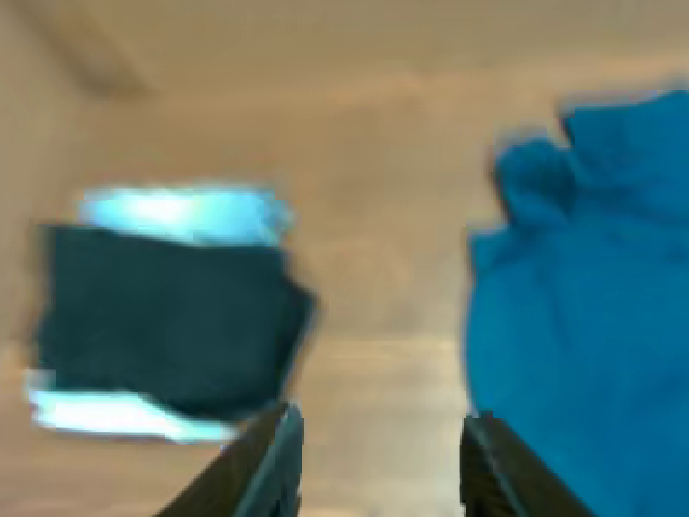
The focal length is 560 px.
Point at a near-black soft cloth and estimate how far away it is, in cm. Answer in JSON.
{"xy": [173, 325], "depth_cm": 53.5}
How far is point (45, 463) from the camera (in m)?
0.573
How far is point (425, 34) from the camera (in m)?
0.703
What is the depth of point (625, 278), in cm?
55.8
